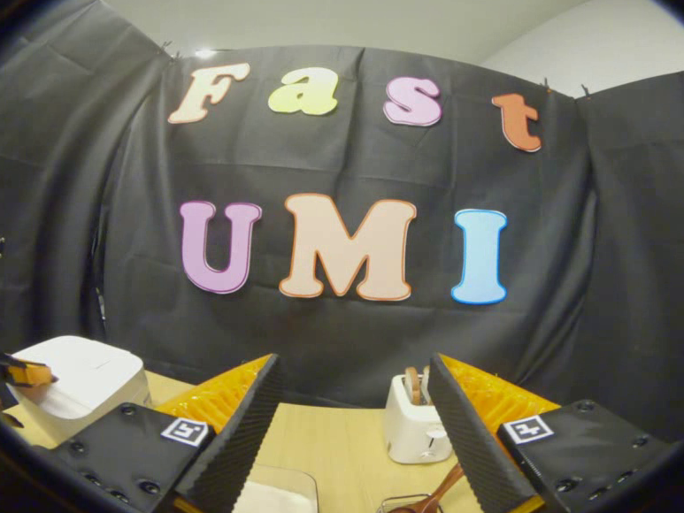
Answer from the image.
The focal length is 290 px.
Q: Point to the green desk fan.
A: Green desk fan not visible
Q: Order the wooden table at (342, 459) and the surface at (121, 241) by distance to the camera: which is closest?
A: The wooden table at (342, 459)
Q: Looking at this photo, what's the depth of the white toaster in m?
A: 0.399 meters
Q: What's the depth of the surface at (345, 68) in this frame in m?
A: 0.843 meters
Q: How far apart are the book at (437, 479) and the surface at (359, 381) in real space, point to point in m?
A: Not in this picture
